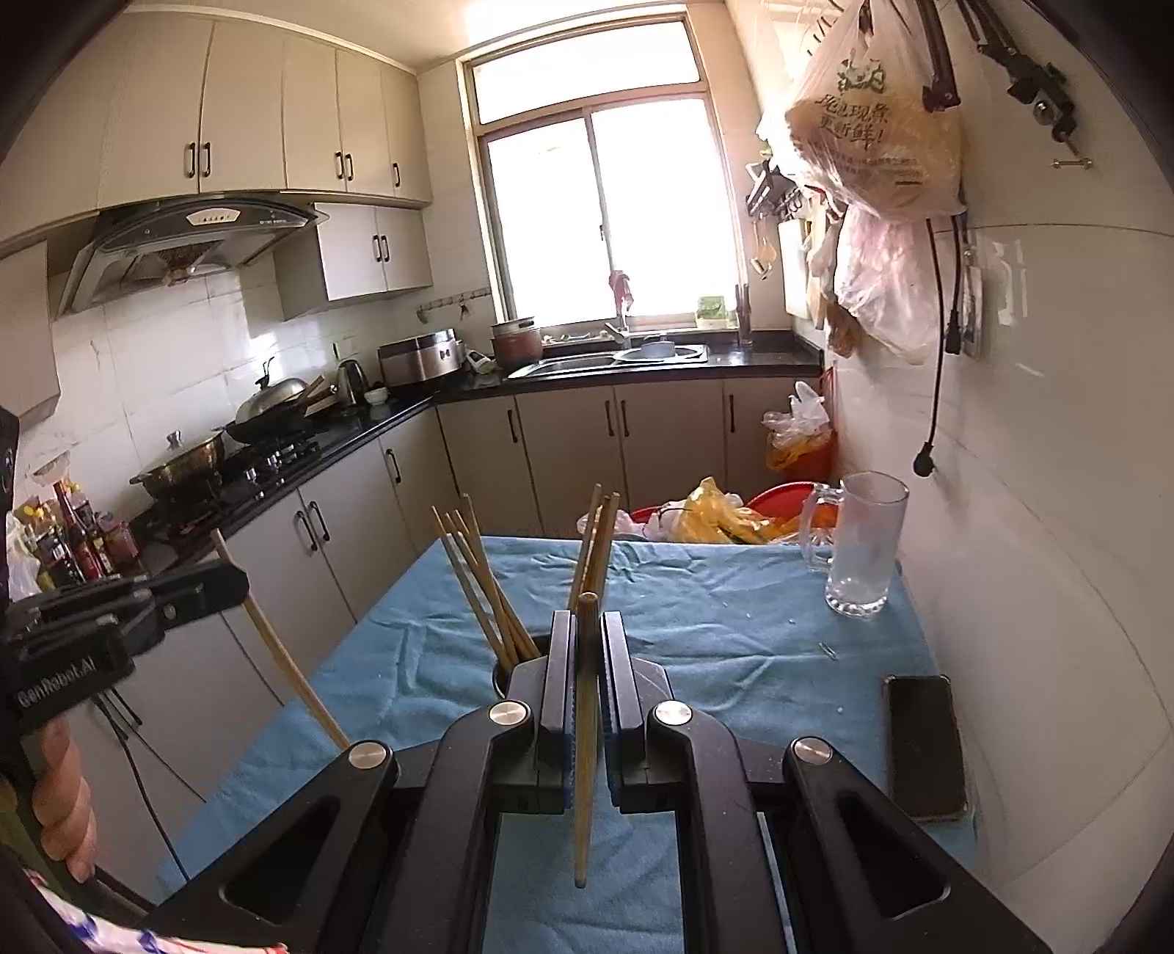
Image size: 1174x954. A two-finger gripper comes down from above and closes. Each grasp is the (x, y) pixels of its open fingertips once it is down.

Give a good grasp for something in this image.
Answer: [[435, 574], [502, 545]]

